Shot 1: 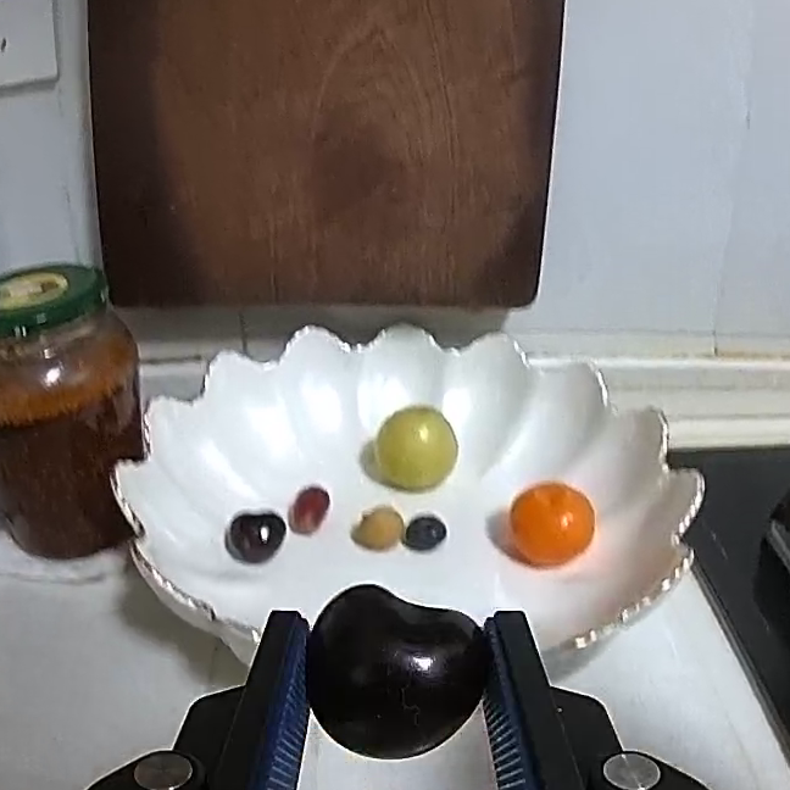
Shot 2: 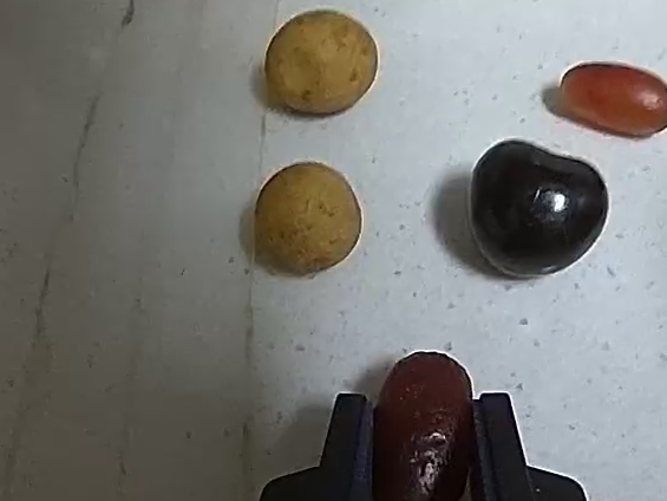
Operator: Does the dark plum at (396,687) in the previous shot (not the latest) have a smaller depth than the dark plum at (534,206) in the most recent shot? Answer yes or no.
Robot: yes
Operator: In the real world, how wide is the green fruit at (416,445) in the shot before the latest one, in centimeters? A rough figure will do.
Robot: 5cm
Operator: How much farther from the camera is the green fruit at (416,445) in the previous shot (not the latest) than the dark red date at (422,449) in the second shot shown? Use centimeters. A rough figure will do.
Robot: 31cm
